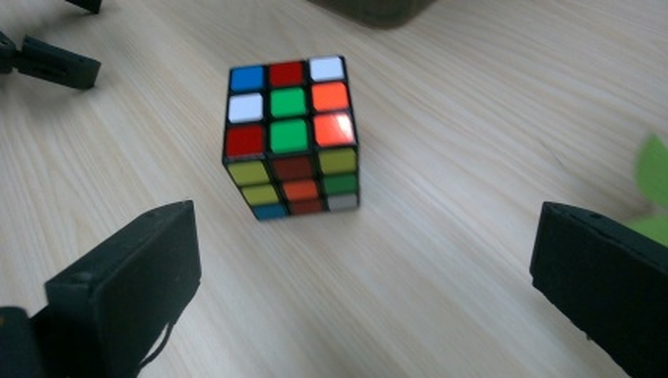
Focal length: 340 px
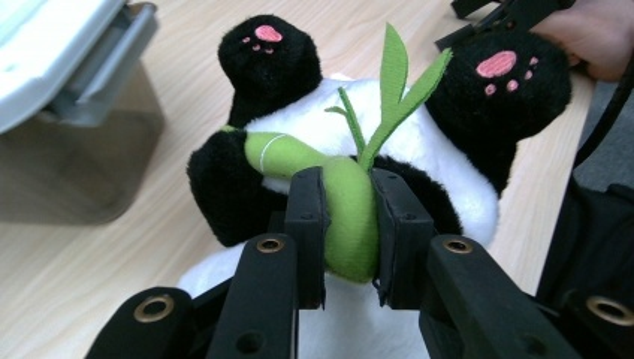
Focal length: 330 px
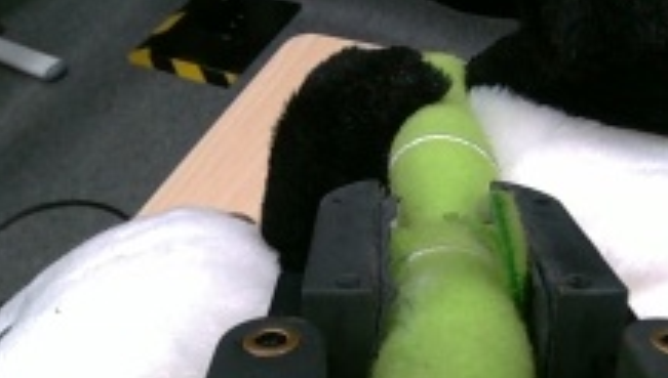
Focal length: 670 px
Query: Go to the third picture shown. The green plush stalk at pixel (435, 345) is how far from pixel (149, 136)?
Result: around 62.9 inches
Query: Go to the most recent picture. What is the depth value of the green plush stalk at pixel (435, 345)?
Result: around 3.0 inches
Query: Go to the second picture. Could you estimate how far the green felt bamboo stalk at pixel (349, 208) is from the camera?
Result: around 3.8 inches
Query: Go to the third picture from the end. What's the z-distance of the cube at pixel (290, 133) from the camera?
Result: around 5.5 inches
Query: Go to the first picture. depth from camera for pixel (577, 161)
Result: around 7.6 inches
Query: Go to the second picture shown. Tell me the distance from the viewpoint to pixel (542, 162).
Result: around 10.9 inches
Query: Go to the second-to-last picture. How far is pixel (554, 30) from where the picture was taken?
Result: around 11.6 inches
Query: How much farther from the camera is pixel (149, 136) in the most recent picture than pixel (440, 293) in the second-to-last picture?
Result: 60.6 inches
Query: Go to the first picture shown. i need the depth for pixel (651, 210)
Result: around 6.9 inches
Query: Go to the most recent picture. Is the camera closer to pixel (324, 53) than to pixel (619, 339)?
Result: no
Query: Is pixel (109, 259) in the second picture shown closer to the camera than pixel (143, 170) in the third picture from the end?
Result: no
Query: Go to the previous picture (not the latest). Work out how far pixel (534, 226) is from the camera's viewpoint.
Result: around 9.6 inches
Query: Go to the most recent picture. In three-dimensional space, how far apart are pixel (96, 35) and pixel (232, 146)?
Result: around 60.4 inches
